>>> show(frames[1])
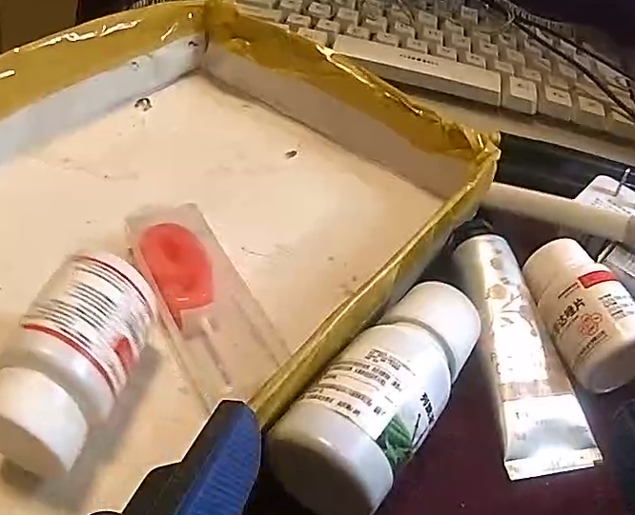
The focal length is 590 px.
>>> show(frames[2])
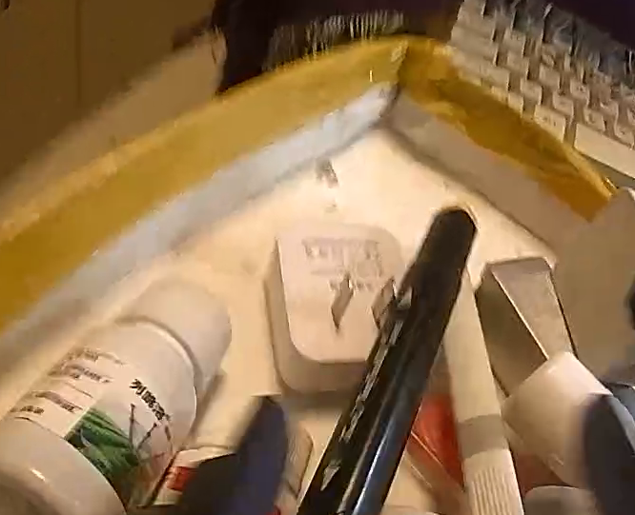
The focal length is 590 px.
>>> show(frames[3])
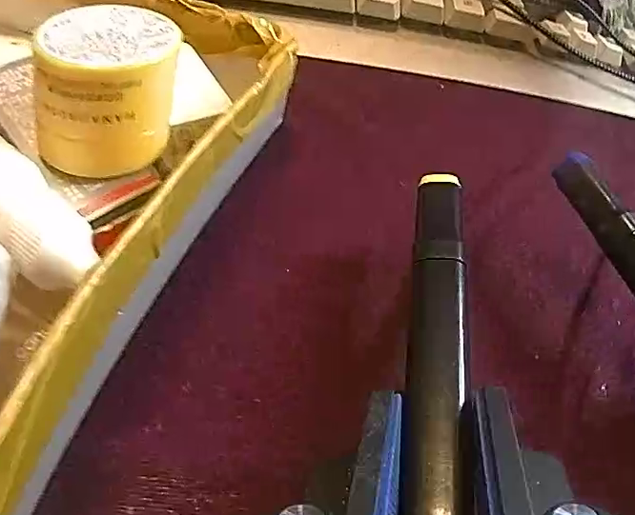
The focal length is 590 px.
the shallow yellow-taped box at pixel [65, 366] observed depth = 11.0cm
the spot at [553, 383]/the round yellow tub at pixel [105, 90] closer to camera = The round yellow tub at pixel [105, 90]
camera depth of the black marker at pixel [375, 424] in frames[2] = 12.9cm
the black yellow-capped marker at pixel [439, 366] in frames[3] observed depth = 12.2cm
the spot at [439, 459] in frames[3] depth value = 10.6cm
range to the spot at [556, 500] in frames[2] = 12.0cm
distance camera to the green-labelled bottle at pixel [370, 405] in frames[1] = 14.2cm
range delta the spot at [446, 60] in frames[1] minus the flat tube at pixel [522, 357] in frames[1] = 14.8cm
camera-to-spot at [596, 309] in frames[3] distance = 18.6cm
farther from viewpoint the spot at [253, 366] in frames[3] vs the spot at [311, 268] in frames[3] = The spot at [311, 268] in frames[3]
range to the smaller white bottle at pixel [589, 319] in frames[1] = 18.4cm
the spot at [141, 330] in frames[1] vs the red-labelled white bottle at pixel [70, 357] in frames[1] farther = The spot at [141, 330] in frames[1]
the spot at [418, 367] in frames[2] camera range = 14.2cm
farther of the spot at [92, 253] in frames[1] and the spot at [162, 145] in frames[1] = The spot at [162, 145] in frames[1]
